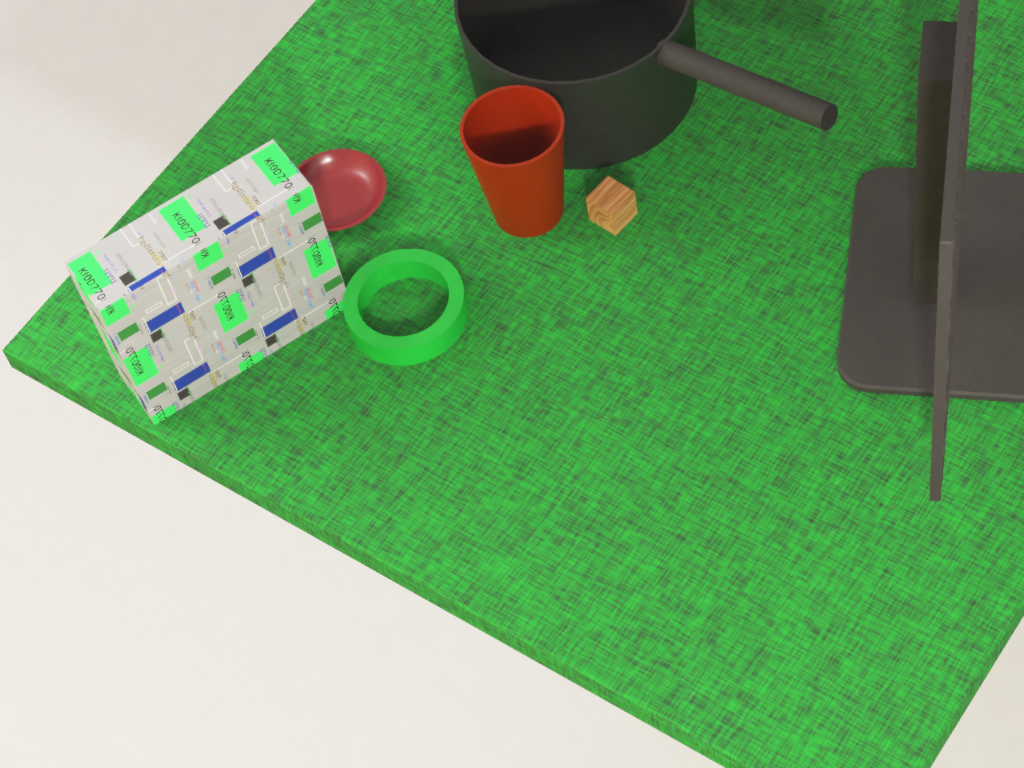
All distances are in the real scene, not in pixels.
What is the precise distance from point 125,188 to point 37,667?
0.701 meters

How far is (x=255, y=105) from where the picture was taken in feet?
6.678

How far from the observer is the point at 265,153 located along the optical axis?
5.872 feet

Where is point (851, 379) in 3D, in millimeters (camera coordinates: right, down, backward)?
(265, -4, -1784)

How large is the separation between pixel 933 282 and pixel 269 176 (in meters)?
0.525

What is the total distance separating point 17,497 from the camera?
9.116 feet

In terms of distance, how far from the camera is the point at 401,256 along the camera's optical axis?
1.891 metres

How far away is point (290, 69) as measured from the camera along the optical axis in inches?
80.84

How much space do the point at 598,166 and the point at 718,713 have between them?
51.8 cm

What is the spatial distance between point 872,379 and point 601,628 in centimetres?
29.4

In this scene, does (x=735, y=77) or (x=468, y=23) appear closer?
(x=735, y=77)

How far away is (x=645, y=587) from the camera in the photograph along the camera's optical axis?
1.719m

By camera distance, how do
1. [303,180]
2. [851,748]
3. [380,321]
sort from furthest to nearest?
[380,321], [303,180], [851,748]

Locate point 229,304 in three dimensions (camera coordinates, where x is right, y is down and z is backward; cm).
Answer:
(-22.3, -6.3, -180.8)

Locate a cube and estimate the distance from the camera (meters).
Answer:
[611,205], 1.885 meters

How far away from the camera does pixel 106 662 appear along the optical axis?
8.650ft

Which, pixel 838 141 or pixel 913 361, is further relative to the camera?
pixel 838 141

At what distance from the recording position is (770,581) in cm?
170.8
